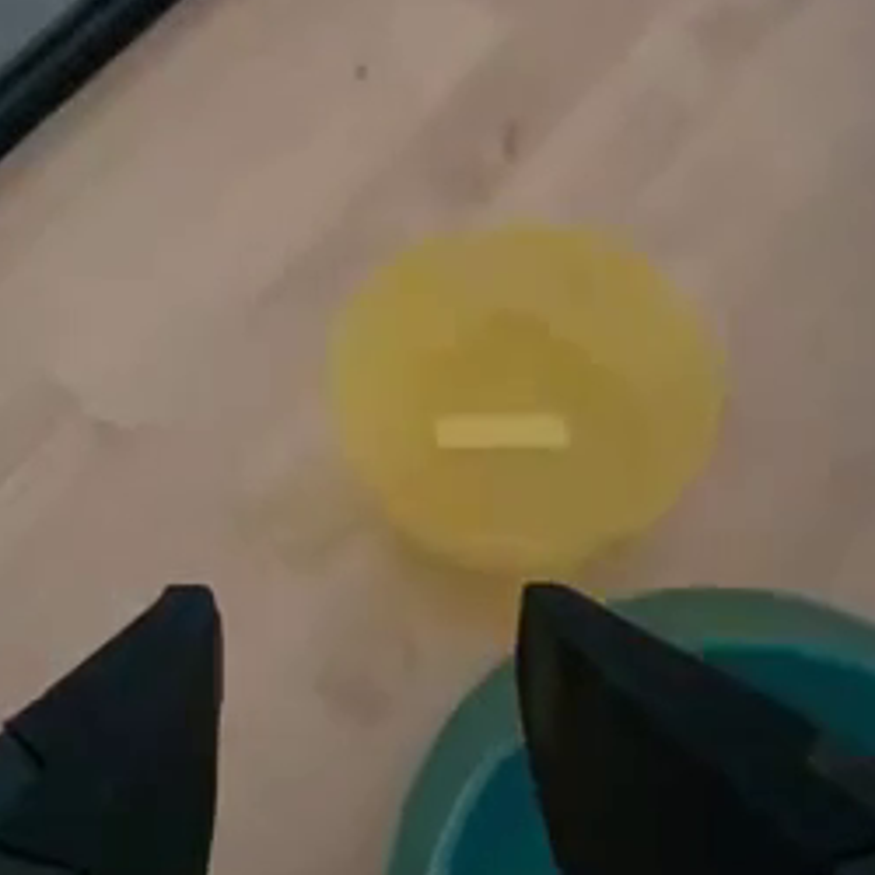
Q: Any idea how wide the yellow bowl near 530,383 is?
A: around 11.7 centimetres
